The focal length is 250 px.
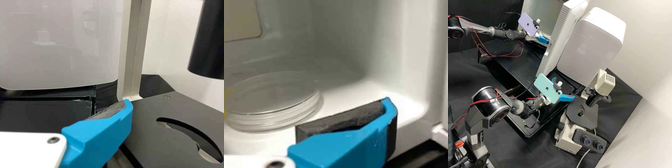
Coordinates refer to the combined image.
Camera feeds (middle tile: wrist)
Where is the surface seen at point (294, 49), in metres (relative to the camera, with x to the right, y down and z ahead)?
(-0.070, -0.058, 0.431)

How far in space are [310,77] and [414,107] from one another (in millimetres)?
151

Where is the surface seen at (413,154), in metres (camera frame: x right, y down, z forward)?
(0.075, 0.068, 0.241)

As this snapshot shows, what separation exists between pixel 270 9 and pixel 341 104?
21.3cm

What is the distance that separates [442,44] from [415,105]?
66 mm

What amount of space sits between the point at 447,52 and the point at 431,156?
10.5 centimetres

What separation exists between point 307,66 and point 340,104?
134mm

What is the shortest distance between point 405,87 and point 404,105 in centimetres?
1.8

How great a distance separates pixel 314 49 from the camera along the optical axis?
0.438 metres

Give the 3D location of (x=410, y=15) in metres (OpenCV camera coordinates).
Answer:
(0.063, -0.058, 0.206)

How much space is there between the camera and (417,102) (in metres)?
0.233

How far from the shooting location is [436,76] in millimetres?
211

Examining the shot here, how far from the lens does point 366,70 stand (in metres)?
0.308

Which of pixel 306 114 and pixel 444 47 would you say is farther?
pixel 306 114

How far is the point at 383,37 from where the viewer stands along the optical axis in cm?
25.4

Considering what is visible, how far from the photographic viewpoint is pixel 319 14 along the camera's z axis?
0.390m

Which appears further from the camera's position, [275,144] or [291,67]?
[291,67]

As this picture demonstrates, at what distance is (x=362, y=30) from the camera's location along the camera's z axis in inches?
11.41

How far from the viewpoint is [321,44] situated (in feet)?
1.355

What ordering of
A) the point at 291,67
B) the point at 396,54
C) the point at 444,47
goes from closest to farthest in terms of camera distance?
the point at 444,47 < the point at 396,54 < the point at 291,67

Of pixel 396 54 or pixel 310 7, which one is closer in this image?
pixel 396 54

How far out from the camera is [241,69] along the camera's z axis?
391 millimetres

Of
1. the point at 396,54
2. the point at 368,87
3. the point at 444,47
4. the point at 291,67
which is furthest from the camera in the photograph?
the point at 291,67
